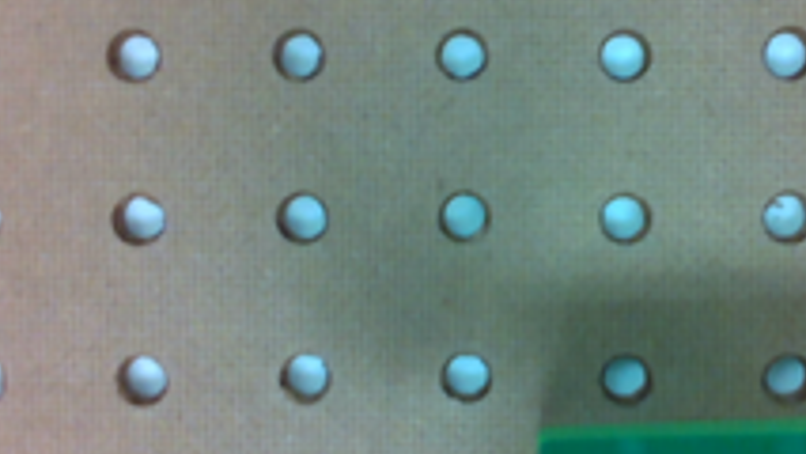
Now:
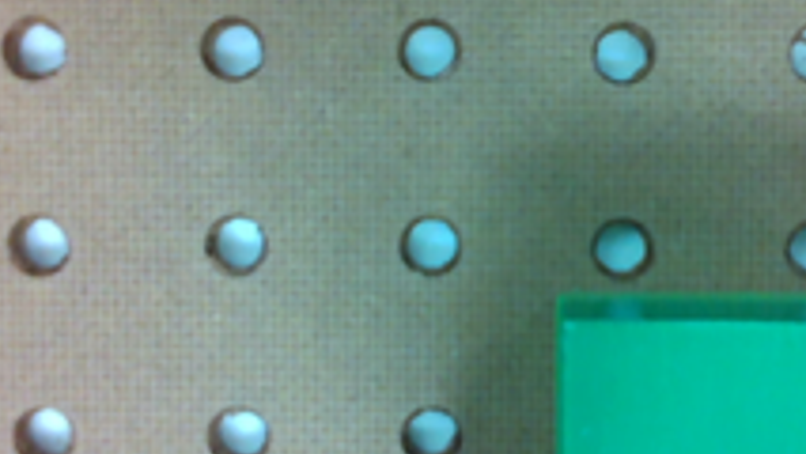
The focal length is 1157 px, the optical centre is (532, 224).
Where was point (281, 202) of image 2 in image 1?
[342, 342]
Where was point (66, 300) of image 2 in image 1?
[164, 425]
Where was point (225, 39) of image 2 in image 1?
[295, 208]
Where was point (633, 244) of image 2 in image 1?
[636, 373]
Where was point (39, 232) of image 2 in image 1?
[142, 367]
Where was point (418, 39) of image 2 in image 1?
[454, 206]
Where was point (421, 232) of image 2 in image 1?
[459, 365]
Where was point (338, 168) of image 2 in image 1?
[389, 314]
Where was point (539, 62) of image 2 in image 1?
[555, 226]
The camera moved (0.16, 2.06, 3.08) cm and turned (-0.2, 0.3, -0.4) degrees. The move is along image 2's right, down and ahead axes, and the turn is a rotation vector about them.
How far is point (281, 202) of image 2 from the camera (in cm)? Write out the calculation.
In image 1: (342, 342)
Lens distortion: small
Without the rotation = (342, 342) rotated by (0.2, -0.3, 0.4) degrees = (335, 337)
Shift in y = 337 - 202 = 135 px
Pixels from centre = 337 - 224 = 113 px
Depth = (focal length * move down - pixels from centre * move ahead) / shift = (1157 * 2.06 - 113 * 3.08) / 135 = (2383.42 - 348.04) / 135 = 2035.38 / 135 = 15.1 cm
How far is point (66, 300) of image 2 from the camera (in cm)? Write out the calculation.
In image 1: (164, 425)
Lens distortion: small
Without the rotation = (164, 425) rotated by (0.2, -0.3, 0.4) degrees = (156, 419)
Shift in y = 419 - 300 = 119 px
Pixels from centre = 419 - 224 = 195 px
Depth = (focal length * move down - pixels from centre * move ahead) / shift = (1157 * 2.06 - 195 * 3.08) / 119 = (2383.42 - 600.6) / 119 = 1782.82 / 119 = 15.0 cm
